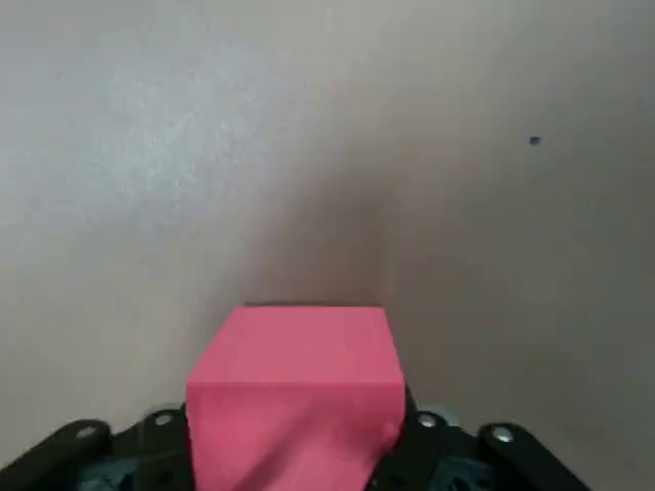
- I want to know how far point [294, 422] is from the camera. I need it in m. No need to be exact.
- 0.10 m
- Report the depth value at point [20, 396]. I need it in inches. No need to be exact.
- 8 in
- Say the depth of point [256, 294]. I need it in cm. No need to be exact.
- 17 cm
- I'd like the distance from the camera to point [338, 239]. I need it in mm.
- 163 mm
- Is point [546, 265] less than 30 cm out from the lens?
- Yes
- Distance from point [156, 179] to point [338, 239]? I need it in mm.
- 80 mm
